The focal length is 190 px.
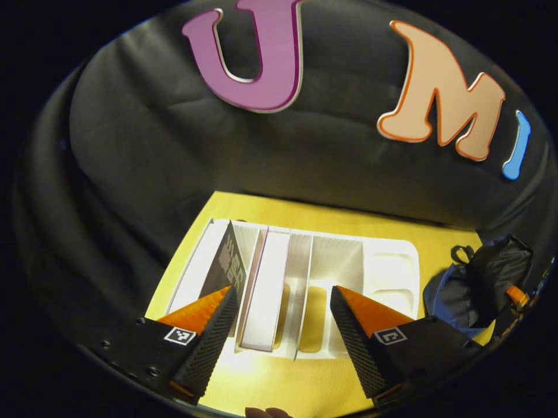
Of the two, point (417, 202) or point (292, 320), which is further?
point (417, 202)

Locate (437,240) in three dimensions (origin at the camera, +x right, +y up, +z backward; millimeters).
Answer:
(538, -118, -455)

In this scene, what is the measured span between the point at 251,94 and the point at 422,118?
1.030ft

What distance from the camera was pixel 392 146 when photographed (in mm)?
304

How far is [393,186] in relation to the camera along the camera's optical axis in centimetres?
39.3

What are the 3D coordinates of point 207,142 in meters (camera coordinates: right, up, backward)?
(-0.176, 0.185, -0.405)

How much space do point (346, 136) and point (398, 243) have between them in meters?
0.243

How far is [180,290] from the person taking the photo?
5.97 inches

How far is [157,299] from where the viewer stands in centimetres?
32.5

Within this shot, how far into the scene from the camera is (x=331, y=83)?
0.234m

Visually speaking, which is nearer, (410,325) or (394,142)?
(410,325)

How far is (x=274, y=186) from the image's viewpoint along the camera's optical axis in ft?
1.664

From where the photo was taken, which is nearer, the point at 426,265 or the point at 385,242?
the point at 385,242

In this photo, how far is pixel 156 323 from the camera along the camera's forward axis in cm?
6.4

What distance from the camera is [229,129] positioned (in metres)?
0.368

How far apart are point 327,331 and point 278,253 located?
0.861 ft

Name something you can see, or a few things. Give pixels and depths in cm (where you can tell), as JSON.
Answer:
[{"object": "bookshelf", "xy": [390, 273], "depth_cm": 21.9}, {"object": "yellow worktop", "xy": [274, 386]}]

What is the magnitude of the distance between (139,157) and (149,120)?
11.8cm
